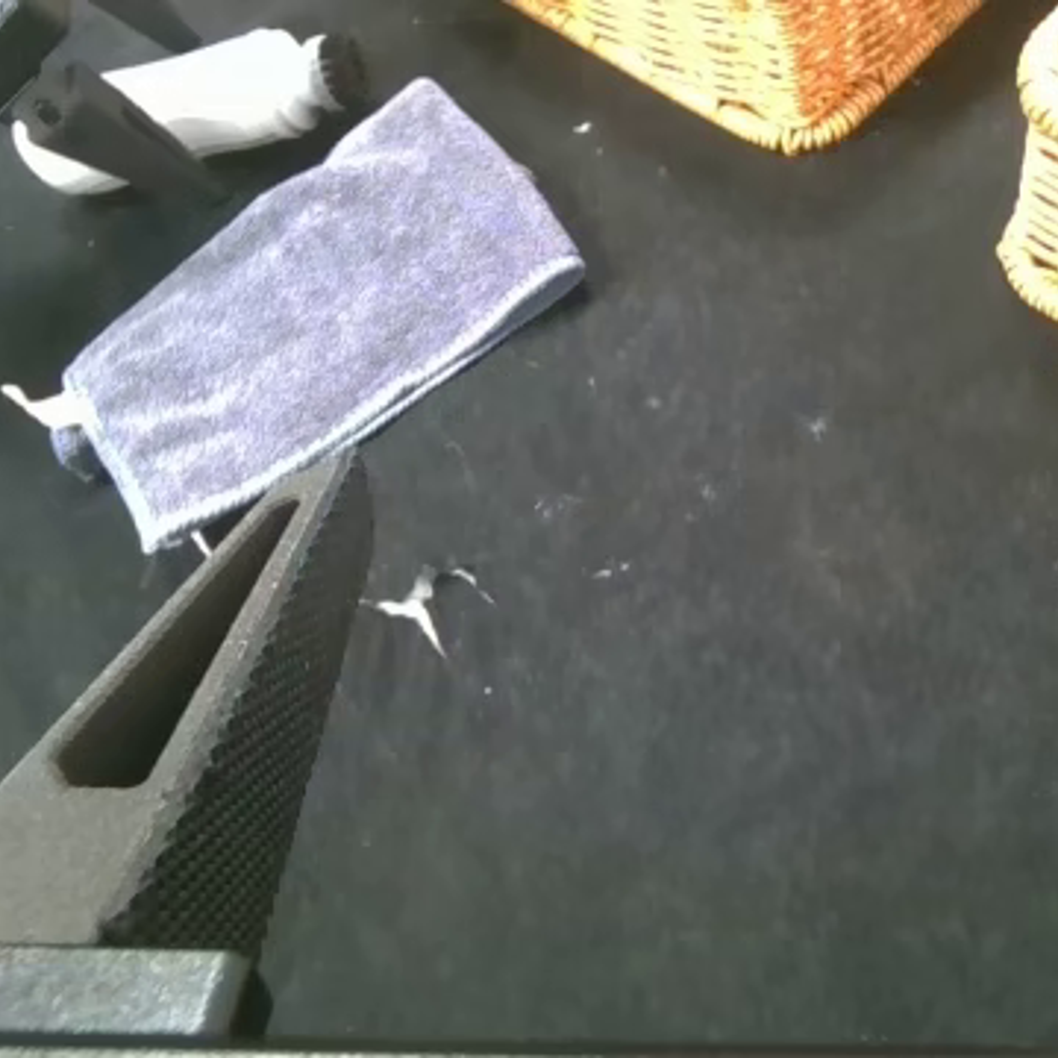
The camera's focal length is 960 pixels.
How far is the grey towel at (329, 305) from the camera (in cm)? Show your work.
Actual size ≈ 16.9 cm
Endpoints: (106, 469), (516, 168)
Size in the image = sqrt((516 - 106)^2 + (469 - 168)^2) = 509 px
Depth = focal length * actual size / size in the image = 960 * 16.9 / 509 = 31.9 cm
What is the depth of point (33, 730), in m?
0.30
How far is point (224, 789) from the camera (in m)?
0.09
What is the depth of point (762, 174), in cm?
32.3
